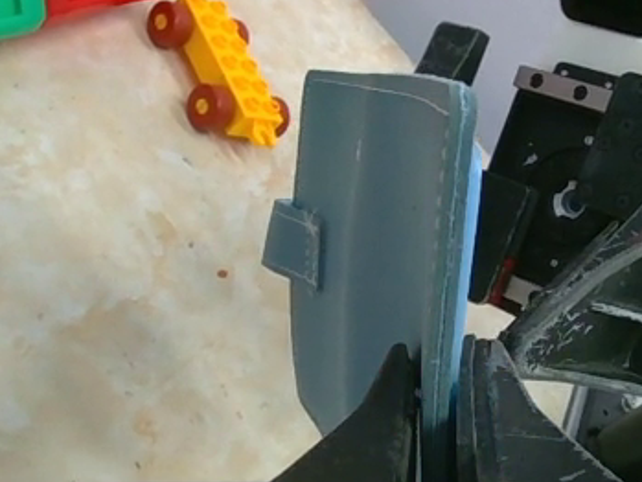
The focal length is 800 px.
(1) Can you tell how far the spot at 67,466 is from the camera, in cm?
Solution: About 31 cm
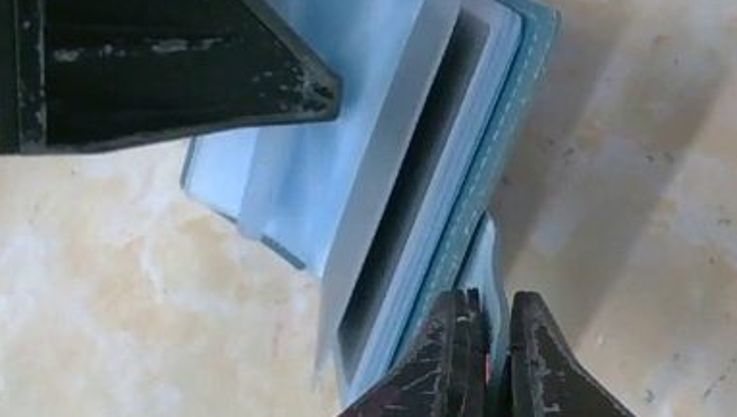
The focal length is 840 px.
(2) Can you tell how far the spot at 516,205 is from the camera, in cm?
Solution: About 23 cm
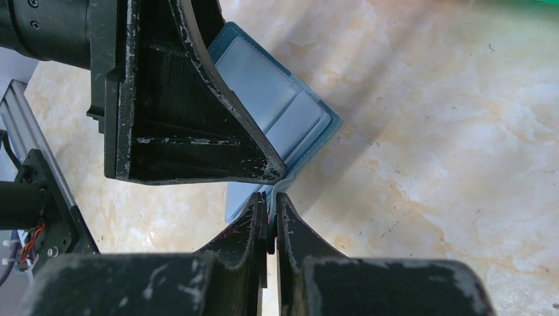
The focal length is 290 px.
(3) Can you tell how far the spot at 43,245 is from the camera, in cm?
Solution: About 37 cm
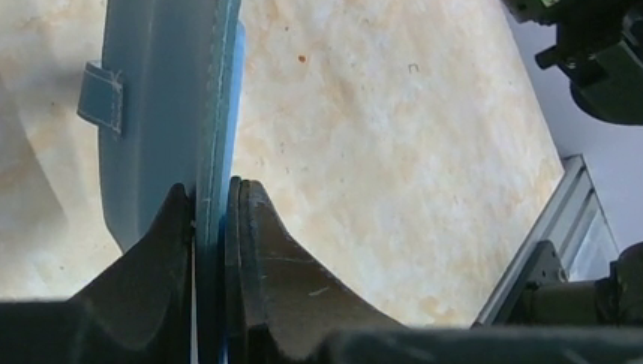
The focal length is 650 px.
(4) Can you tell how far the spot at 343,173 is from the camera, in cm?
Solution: About 43 cm
